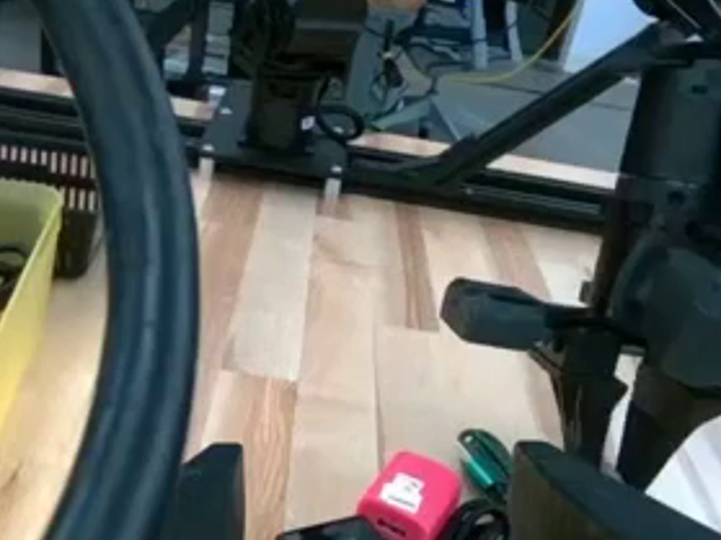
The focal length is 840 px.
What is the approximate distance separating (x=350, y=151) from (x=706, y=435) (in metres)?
0.40

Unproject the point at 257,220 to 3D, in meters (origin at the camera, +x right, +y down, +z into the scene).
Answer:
(-0.080, -0.037, 0.647)

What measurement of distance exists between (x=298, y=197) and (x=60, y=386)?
0.33m

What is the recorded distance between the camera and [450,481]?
0.36 m

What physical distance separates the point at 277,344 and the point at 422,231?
0.23 metres

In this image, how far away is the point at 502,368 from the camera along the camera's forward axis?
20.51 inches

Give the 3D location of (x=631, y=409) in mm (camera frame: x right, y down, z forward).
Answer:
(127, 66, 397)

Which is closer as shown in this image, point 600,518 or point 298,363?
point 600,518

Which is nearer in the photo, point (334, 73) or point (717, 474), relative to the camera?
point (717, 474)

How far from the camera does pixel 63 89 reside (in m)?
0.81

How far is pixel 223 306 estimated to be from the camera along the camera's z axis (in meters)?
0.52

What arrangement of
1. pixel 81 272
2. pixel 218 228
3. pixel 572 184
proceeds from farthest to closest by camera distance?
1. pixel 572 184
2. pixel 218 228
3. pixel 81 272

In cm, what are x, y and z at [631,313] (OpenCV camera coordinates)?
(11.3, 1.9, 35.7)

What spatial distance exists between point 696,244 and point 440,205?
0.40 m

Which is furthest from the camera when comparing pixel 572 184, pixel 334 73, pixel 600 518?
pixel 572 184

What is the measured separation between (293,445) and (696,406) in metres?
0.19

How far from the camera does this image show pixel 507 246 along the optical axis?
693 mm

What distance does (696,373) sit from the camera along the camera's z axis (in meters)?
0.33

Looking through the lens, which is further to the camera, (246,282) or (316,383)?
(246,282)

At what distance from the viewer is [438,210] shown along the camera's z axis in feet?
2.42

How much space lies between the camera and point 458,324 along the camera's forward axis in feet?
1.20

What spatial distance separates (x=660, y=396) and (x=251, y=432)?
19.4 cm

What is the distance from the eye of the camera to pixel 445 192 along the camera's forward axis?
0.75 m
